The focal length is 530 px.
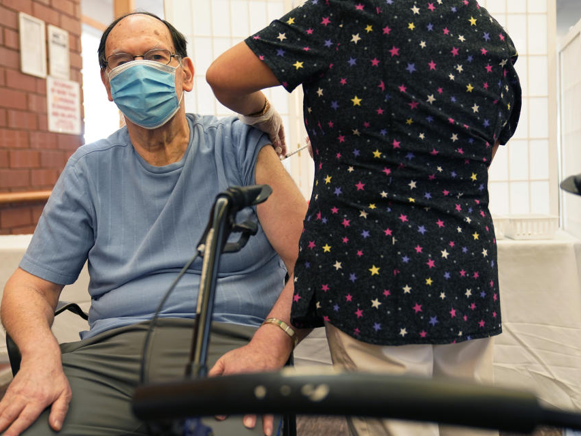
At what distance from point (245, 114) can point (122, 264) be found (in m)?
0.45

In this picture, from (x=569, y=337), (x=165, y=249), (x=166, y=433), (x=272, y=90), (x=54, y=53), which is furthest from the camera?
(x=54, y=53)

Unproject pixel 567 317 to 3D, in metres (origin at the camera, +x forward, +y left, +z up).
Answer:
(1.81, -0.93, -0.33)

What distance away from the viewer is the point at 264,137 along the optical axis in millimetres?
1306

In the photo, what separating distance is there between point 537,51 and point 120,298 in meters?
2.18

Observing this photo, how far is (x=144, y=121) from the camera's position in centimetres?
129

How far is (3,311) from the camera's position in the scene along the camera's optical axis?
120 centimetres

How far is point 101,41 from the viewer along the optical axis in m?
1.37

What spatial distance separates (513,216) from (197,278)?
4.05 feet

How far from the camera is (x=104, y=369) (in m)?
1.12

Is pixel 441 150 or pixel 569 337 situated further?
pixel 569 337

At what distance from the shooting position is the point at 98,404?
106cm

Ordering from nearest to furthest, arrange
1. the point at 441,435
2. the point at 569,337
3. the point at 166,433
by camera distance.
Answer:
the point at 166,433 < the point at 441,435 < the point at 569,337

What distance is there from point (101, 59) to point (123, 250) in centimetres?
50

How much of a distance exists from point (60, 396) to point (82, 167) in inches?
21.3

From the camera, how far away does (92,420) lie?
3.37 ft

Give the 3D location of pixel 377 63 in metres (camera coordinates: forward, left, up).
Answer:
(0.84, -0.14, 0.24)

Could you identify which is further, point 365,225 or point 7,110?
point 7,110

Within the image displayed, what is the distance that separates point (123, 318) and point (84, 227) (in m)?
0.24

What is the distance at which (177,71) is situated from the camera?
4.50ft

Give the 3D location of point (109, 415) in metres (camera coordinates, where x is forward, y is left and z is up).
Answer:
(1.04, 0.35, -0.39)

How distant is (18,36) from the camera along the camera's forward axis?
291 centimetres

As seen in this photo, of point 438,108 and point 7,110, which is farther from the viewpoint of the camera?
point 7,110
